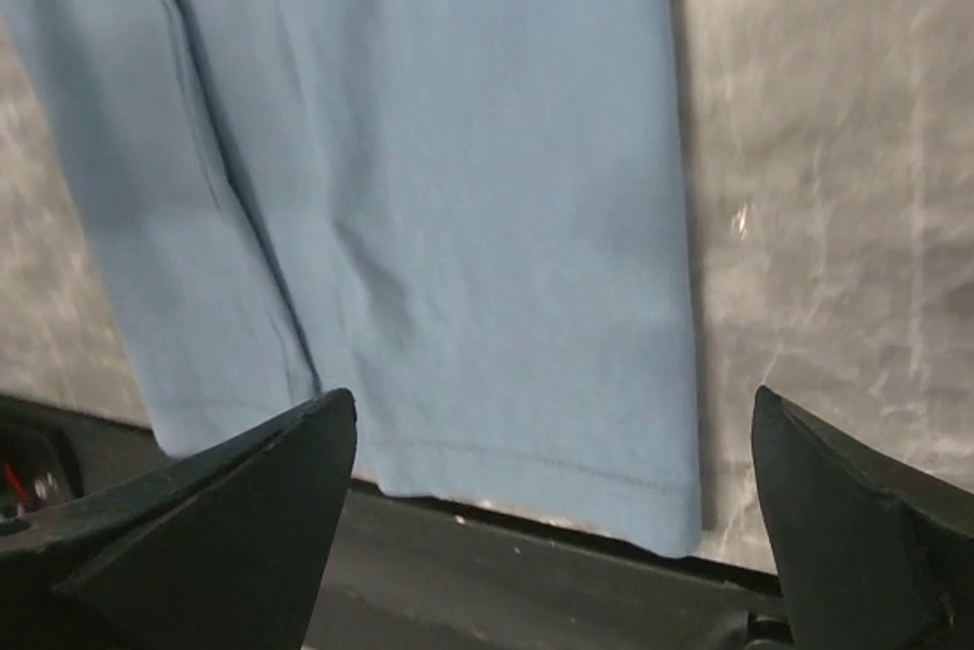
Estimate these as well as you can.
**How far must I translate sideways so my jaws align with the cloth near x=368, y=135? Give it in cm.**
Left: 6.4 centimetres.

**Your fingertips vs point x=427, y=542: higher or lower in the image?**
Higher.

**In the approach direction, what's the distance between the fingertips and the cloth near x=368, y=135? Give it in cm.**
11.2 centimetres.

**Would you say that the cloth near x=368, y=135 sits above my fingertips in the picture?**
Yes.

